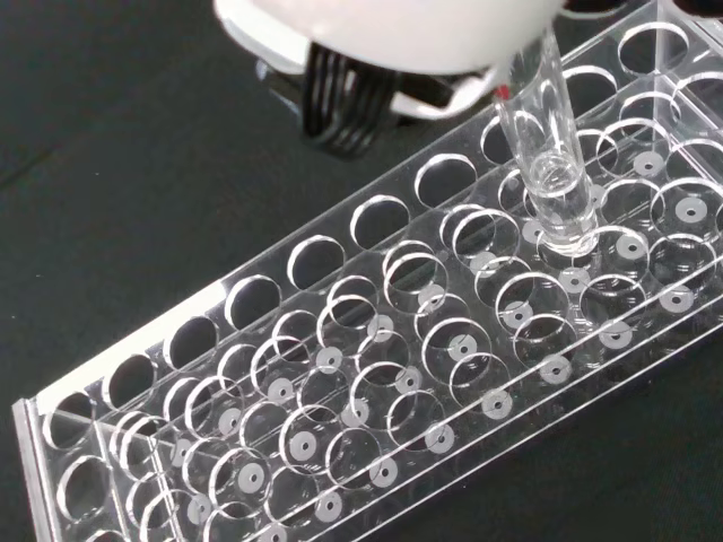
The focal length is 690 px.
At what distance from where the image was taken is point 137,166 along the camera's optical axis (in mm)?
363

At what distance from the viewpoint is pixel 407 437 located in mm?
255

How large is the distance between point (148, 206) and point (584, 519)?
247mm

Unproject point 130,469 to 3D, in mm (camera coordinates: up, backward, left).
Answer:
(-75, -265, 89)

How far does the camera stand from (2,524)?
0.306 m

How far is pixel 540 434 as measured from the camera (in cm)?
24.5

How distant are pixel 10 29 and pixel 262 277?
1.100 feet

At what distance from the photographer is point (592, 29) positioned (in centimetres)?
30.2

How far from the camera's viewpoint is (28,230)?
0.372 m

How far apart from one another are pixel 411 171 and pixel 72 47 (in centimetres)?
29.4

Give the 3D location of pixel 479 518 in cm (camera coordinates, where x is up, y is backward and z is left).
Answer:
(-8.6, -24.1, -4.0)

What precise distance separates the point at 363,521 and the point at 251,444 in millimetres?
54

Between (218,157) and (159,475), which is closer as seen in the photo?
(159,475)

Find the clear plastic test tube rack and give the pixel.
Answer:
(339,385)

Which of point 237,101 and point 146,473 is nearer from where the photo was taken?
point 146,473

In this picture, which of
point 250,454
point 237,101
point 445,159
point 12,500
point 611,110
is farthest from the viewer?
point 237,101

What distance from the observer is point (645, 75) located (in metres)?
0.234

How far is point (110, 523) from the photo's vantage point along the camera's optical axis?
237mm
